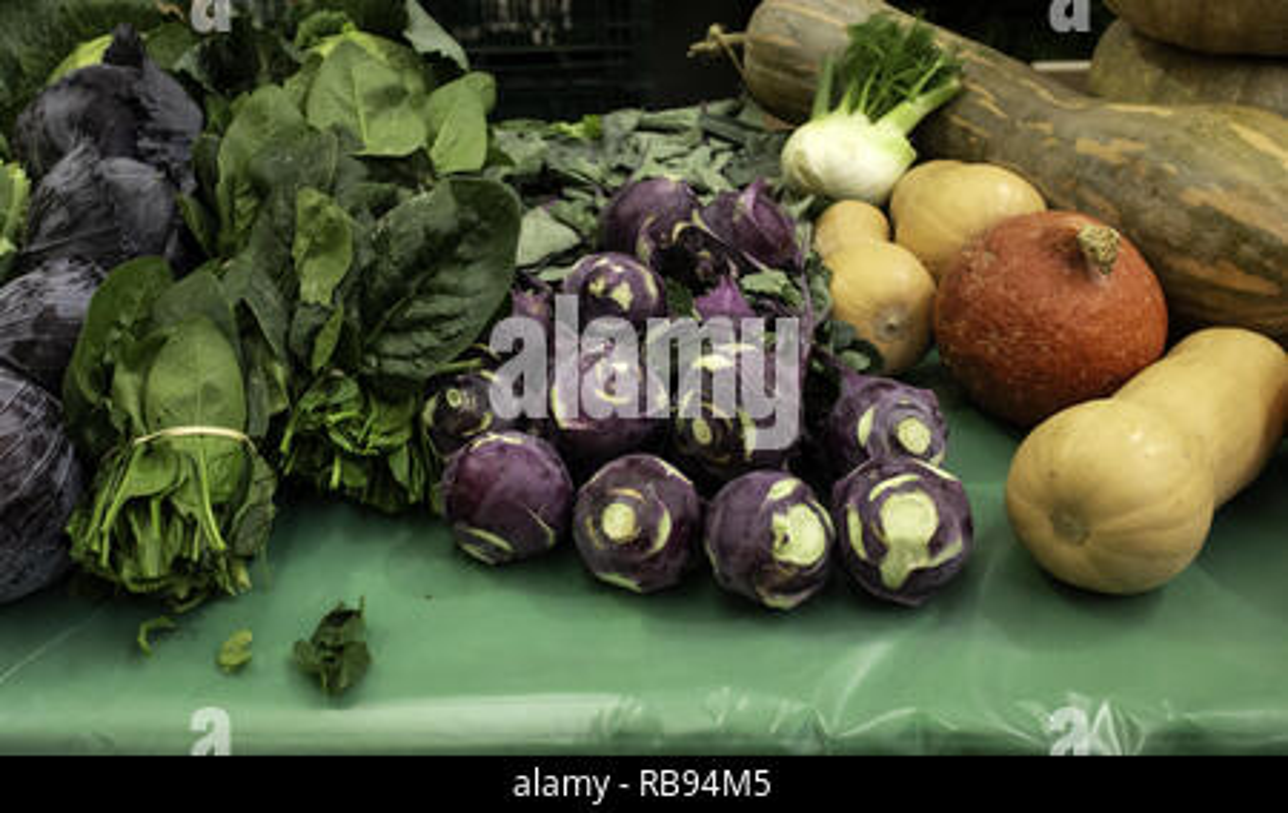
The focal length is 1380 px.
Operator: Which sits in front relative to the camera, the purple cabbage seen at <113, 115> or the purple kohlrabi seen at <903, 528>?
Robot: purple kohlrabi
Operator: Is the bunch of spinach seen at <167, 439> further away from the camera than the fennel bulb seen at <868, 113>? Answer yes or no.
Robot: No.
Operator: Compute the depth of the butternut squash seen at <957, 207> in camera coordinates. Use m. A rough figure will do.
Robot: 1.17
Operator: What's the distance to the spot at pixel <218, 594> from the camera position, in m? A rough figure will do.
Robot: 0.92
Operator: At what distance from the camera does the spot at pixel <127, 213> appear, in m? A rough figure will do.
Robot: 0.99
